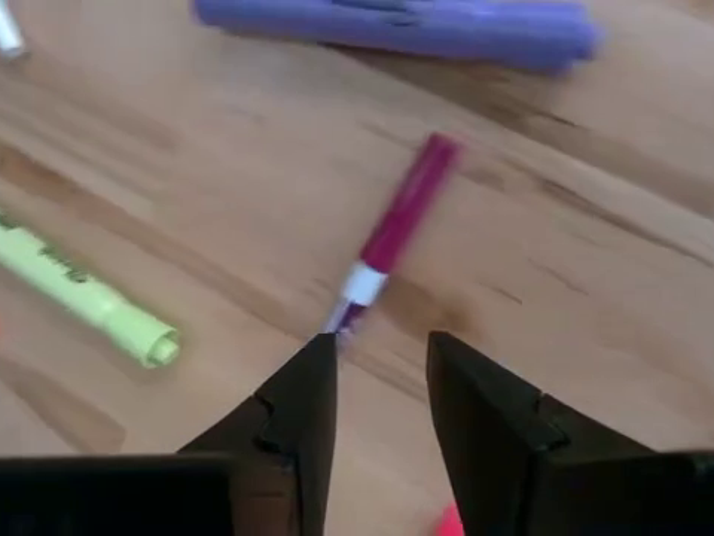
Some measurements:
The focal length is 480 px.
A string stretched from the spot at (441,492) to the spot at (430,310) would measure 6.9 centimeters.
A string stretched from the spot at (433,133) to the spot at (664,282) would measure 8.1 centimeters.
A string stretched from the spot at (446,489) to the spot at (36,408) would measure 20.0 centimeters.
